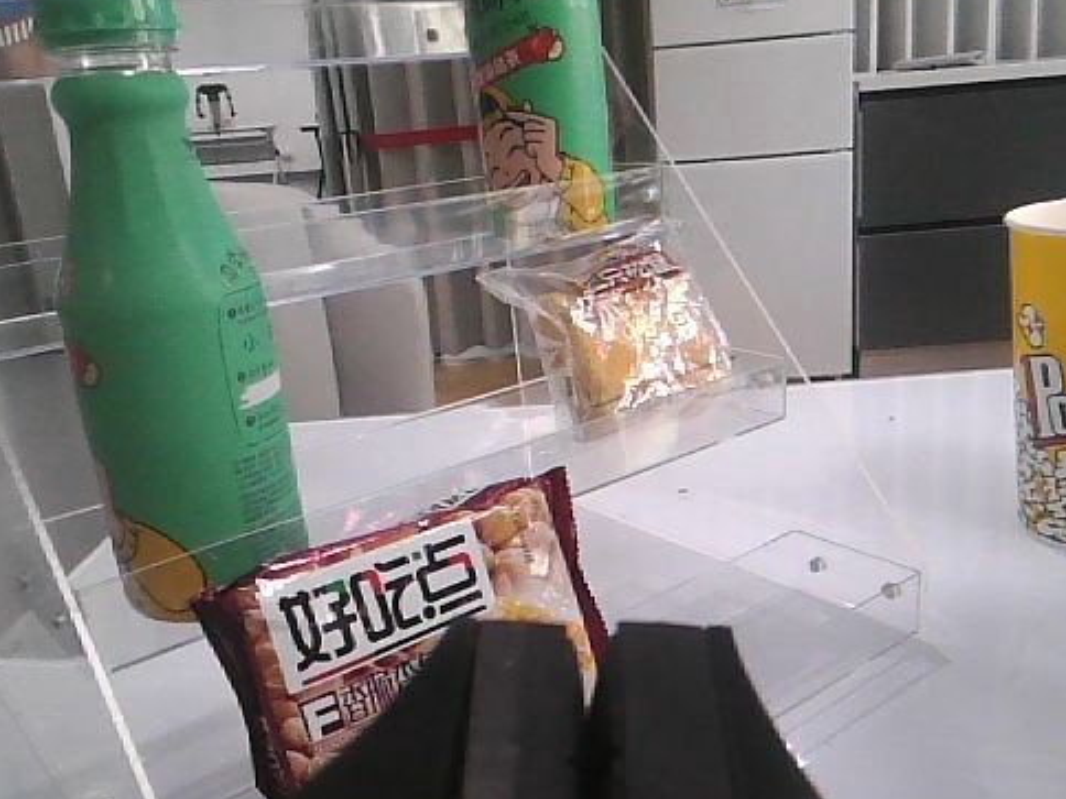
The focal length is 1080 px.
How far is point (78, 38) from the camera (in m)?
0.323
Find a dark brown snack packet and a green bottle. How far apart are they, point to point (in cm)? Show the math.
Dark brown snack packet: at (322, 635), depth ≈ 34.8 cm
Green bottle: at (161, 304), depth ≈ 34.2 cm
Difference across the image ≈ 11.6 cm
Depth difference = 34.8 - 34.2 = 0.6 cm
Distance = sqrt(difference across the image^2 + depth difference^2) = sqrt(11.6^2 + 0.6^2) = 11.6 cm
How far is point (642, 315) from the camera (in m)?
0.502
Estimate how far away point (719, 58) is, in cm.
337.4
